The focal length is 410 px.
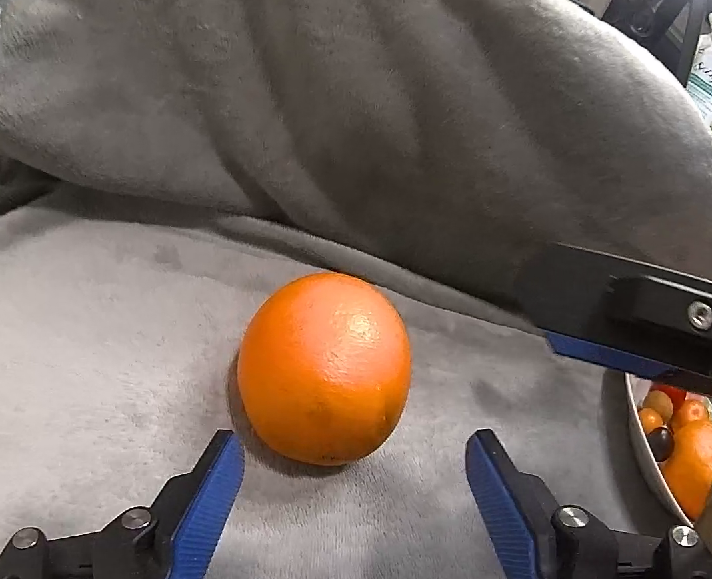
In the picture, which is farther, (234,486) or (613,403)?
(613,403)

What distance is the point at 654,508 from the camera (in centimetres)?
19.0

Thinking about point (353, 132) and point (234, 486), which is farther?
point (353, 132)

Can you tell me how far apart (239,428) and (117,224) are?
0.429ft

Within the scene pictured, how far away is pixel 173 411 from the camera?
0.14 meters

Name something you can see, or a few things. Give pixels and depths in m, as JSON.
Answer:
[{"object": "blanket-covered cushion", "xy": [297, 87], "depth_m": 0.171}, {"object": "fruit bowl", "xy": [641, 447], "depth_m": 0.195}, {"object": "grey plush blanket", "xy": [31, 353], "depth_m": 0.126}]

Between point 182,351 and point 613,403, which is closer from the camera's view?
point 182,351

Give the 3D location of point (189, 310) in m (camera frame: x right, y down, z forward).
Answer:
(-0.075, 0.008, 0.175)

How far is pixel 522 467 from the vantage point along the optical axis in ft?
0.59

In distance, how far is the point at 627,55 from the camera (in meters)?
0.15

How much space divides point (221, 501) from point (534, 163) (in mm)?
195

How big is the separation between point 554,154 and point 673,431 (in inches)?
8.85

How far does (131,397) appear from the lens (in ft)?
0.45

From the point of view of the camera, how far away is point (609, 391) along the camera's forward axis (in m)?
0.26

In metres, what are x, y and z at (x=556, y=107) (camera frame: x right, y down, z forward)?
(0.093, -0.088, 0.163)

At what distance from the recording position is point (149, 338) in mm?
157

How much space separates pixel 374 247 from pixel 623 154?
15.3 centimetres

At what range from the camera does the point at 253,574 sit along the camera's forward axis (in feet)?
0.36
